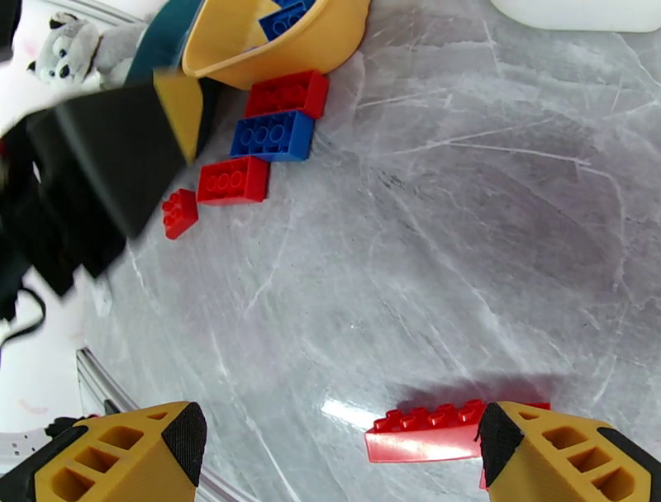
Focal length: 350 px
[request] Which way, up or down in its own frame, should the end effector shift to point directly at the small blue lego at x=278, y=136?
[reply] To aim directly at the small blue lego at x=278, y=136, the end effector must shift, in its own frame, up.
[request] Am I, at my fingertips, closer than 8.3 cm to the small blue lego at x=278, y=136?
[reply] no
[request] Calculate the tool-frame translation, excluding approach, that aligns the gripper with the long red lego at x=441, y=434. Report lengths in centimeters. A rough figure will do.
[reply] Aligning the claw with the long red lego at x=441, y=434 in the end effector's frame takes 5 cm to the right and 6 cm down.
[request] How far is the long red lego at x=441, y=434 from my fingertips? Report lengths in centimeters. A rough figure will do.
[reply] About 8 cm straight-line.
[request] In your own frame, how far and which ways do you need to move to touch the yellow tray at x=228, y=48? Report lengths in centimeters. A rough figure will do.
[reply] Shift 11 cm to the left, 13 cm up and 28 cm forward.
